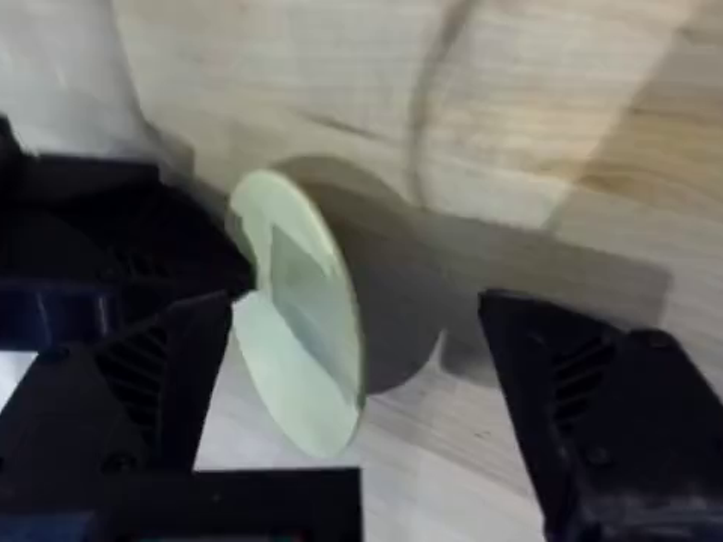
- front-most of the spot at pixel (381, 417), the spot at pixel (690, 65): the spot at pixel (690, 65)
- measured depth of the spot at pixel (98, 166): 244 mm
- farthest of the spot at pixel (213, 63) and the spot at pixel (645, 304): the spot at pixel (213, 63)
- lens-to-spot at pixel (315, 387) distance: 217 mm
- measured distance the spot at pixel (526, 241) to the spot at pixel (381, 417): 115 mm
- range to the spot at pixel (526, 241): 192 mm
- the spot at pixel (213, 63) distance from the spot at pixel (690, 65): 170 mm
